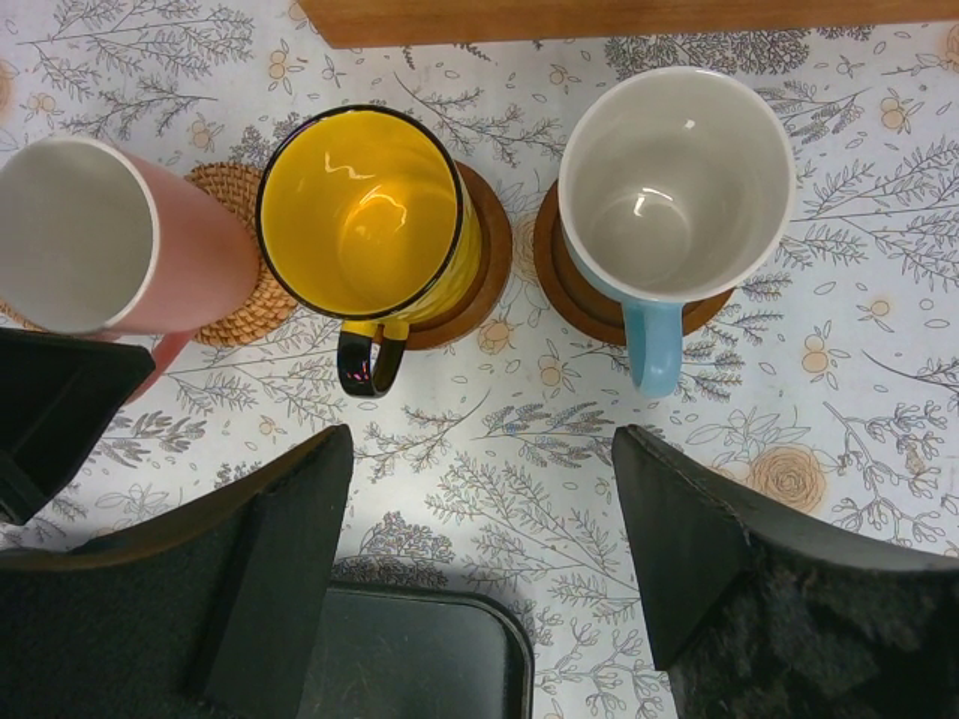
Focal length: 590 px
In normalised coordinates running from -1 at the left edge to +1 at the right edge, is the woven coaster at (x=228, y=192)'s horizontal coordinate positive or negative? negative
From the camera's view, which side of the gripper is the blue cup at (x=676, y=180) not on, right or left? left
